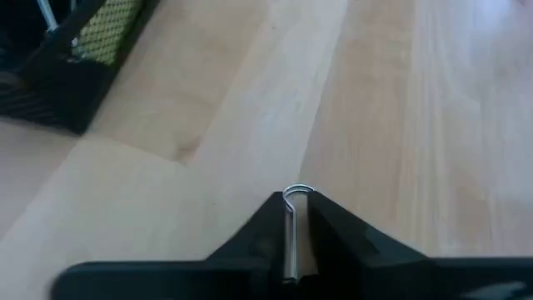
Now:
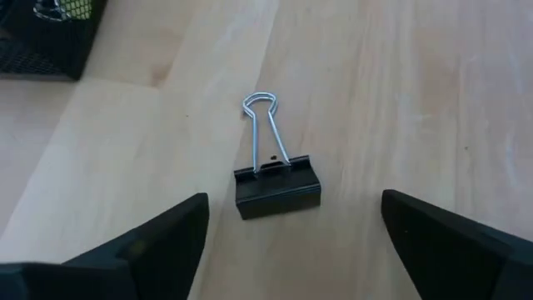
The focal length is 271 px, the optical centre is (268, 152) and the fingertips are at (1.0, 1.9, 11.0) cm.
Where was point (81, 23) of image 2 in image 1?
[101, 71]
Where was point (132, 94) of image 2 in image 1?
[150, 166]
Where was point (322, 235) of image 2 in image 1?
out of view
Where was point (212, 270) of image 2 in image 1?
out of view
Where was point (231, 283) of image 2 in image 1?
out of view
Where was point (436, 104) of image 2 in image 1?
[472, 233]
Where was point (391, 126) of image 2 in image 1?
[432, 250]
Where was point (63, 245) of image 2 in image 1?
out of view
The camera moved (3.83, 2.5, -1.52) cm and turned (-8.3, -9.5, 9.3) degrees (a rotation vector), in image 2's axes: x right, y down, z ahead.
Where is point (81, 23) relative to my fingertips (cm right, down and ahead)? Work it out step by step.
Match in image 1: (101, 71)
Lens distortion: small
With the camera's turn undone = (101, 71) rotated by (8.3, 9.5, -9.3) degrees = (139, 59)
Parallax in x = 139 - 81 = 58 px
Pixels from centre = 139 - 268 = -129 px
Depth = (focal length · move right - pixels from centre · move ahead) / parallax = (271 · 3.83 - (-129) · (-1.52)) / 58 = (1037.93 - 196.08) / 58 = 841.85 / 58 = 14.5 cm
Right of the camera ≈ -10.2 cm
Down from the camera ≈ -7.1 cm
From the fingertips = (right, down, depth) - fingertips = (-10.2, -7.1, 14.5) - (1.0, 1.9, 11.0) = (-11.2, -9.0, 3.5) cm
Is that point where the fingertips would close? no
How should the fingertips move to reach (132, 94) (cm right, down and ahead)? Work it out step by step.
Match in image 1: (150, 166)
Lens distortion: small
With the camera's turn undone = (150, 166) rotated by (8.3, 9.5, -9.3) degrees = (201, 141)
Parallax in x = 201 - 132 = 69 px
Pixels from centre = 201 - 268 = -67 px
Depth = (focal length · move right - pixels from centre · move ahead) / parallax = (271 · 3.83 - (-67) · (-1.52)) / 69 = (1037.93 - 101.84) / 69 = 936.09 / 69 = 13.6 cm
Right of the camera = (x - centre x) · depth / focal length = (132 - 268) · 13.6 / 271 = -6.8 cm
Down from the camera = (y - centre y) · depth / focal length = (94 - 152) · 13.6 / 271 = -2.9 cm
From the fingertips = (right, down, depth) - fingertips = (-6.8, -2.9, 13.6) - (1.0, 1.9, 11.0) = (-7.8, -4.8, 2.6) cm
Is that point where the fingertips would close? no
